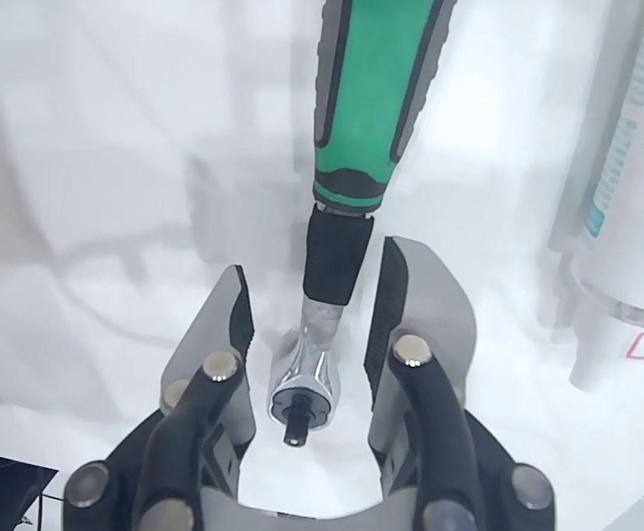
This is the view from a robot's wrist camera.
Query: Can you tell how far pixel (257, 366) is from the camera (centimeters)? Just the number.
Result: 19.3
Query: So is pixel (468, 438) further from the camera than 4 cm, would you say? (yes/no)
Result: yes
Query: Does the camera see pixel (176, 94) from a shorter distance than pixel (190, 394)? (yes/no)
Result: no
